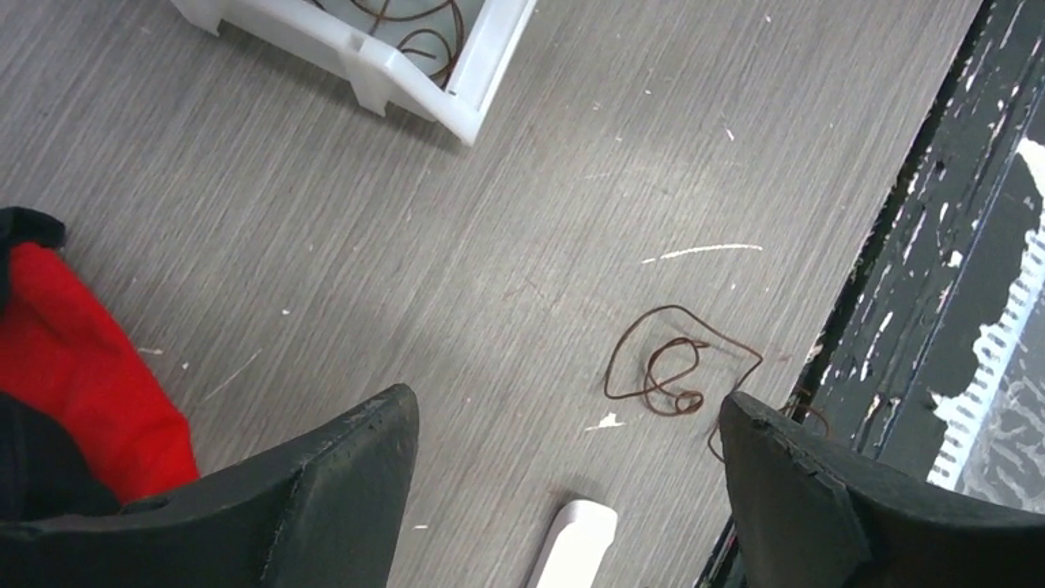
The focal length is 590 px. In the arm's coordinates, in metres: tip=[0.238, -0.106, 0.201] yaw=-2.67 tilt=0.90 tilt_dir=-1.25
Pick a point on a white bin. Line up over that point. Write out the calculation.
White bin: at (323, 34)
Going straight down, the gripper lands at: (510, 366)
Gap right in the image ≈ -0.084 m
Gap up in the image ≈ 0.139 m
Image right, in the arm's axes = (cos(yaw), sin(yaw)) = (cos(-2.67), sin(-2.67)) = (-0.891, -0.454)
Image up, in the arm's axes = (-sin(yaw), cos(yaw)) = (0.454, -0.891)
Move = gap right × image right + gap up × image up = -0.084 × (-0.891, -0.454) + 0.139 × (0.454, -0.891) = (0.138, -0.086) m
Goal = tip + move = (0.238, -0.106) + (0.138, -0.086) = (0.376, -0.192) m
Length of the move = √(0.138² + (-0.086)²) = 0.163 m
Lined up before the move (within 0.02 m)? 0.163 ≥ 0.02, so no
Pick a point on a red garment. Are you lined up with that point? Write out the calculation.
Red garment: at (74, 370)
Going straight down, the gripper lands at: (510, 366)
Gap right in the image ≈ -0.212 m
Gap up in the image ≈ -0.001 m
Image right, in the arm's axes = (cos(yaw), sin(yaw)) = (cos(-2.67), sin(-2.67)) = (-0.891, -0.454)
Image up, in the arm's axes = (-sin(yaw), cos(yaw)) = (0.454, -0.891)
Move = gap right × image right + gap up × image up = -0.212 × (-0.891, -0.454) + (-0.001) × (0.454, -0.891) = (0.188, 0.097) m
Goal = tip + move = (0.238, -0.106) + (0.188, 0.097) = (0.426, -0.009) m
Length of the move = √(0.188² + 0.097²) = 0.212 m
Lined up (within 0.02 m)? 0.212 ≥ 0.02, so no
